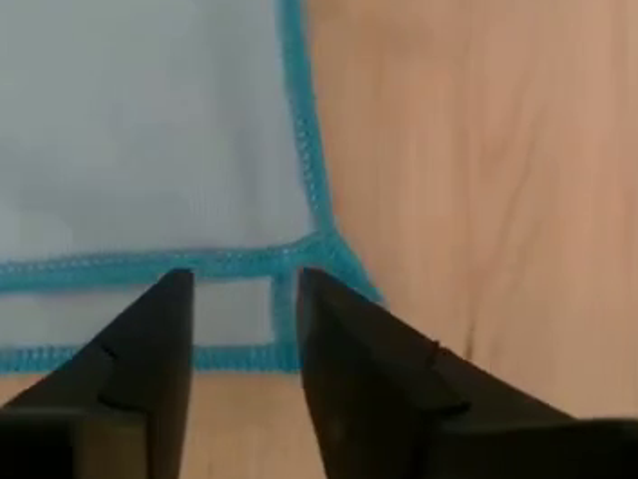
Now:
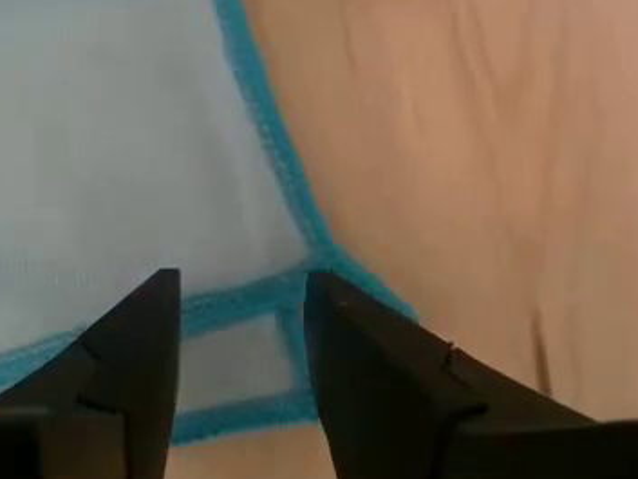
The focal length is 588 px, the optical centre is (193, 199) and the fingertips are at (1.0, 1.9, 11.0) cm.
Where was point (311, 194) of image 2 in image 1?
[326, 184]
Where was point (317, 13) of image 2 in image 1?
[359, 44]
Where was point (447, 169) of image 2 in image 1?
[432, 197]
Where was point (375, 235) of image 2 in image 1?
[366, 231]
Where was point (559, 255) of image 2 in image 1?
[502, 284]
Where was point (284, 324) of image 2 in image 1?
[278, 289]
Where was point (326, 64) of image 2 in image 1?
[357, 87]
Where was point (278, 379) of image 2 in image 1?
[266, 333]
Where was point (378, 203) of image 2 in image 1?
[374, 206]
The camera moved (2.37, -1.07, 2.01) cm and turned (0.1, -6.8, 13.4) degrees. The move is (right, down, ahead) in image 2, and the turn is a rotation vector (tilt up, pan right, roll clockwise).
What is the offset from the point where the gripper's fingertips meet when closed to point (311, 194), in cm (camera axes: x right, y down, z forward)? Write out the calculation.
In image 1: (326, 184)
Lens distortion: small
Without the rotation = (326, 184) rotated by (-0.1, 6.8, -13.4) degrees = (394, 145)
Parallax in x = 394 - 311 = 83 px
Pixels from centre = 394 - 193 = 201 px
Depth = (focal length * move right - pixels from centre * move ahead) / parallax = (588 * 2.37 - 201 * 2.01) / 83 = (1393.56 - 404.01) / 83 = 989.55 / 83 = 11.9 cm
Right of the camera = (x - centre x) * depth / focal length = (311 - 193) * 11.9 / 588 = 2.4 cm
Down from the camera = (y - centre y) * depth / focal length = (194 - 199) * 11.9 / 588 = -0.1 cm
From the fingertips = (right, down, depth) - fingertips = (2.4, -0.1, 11.9) - (1.0, 1.9, 11.0) = (1.4, -2.0, 0.9) cm
Between the fingers? no
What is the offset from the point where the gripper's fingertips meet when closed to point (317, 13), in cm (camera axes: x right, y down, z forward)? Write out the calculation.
In image 1: (359, 44)
Lens distortion: small
Without the rotation = (359, 44) rotated by (-0.1, 6.8, -13.4) degrees = (394, -5)
Parallax in x = 394 - 317 = 77 px
Pixels from centre = 394 - 193 = 201 px
Depth = (focal length * move right - pixels from centre * move ahead) / parallax = (588 * 2.37 - 201 * 2.01) / 77 = (1393.56 - 404.01) / 77 = 989.55 / 77 = 12.9 cm
Right of the camera = (x - centre x) * depth / focal length = (317 - 193) * 12.9 / 588 = 2.7 cm
Down from the camera = (y - centre y) * depth / focal length = (13 - 199) * 12.9 / 588 = -4.1 cm
From the fingertips = (right, down, depth) - fingertips = (2.7, -4.1, 12.9) - (1.0, 1.9, 11.0) = (1.7, -6.0, 1.9) cm
Between the fingers? no
